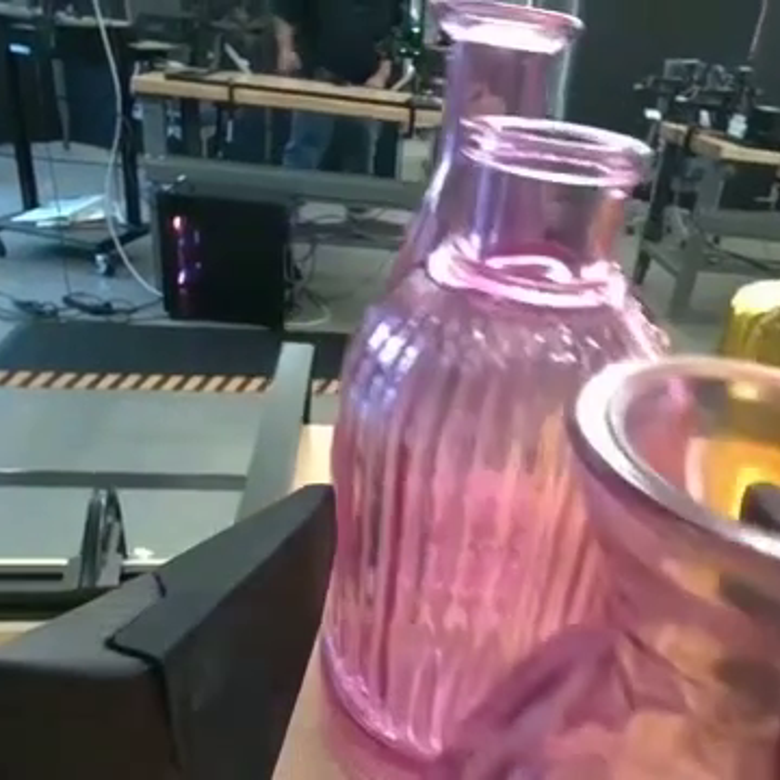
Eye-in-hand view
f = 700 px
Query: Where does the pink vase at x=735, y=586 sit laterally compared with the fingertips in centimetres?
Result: right by 1.2 centimetres
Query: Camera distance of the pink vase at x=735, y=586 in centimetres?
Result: 6.2 centimetres
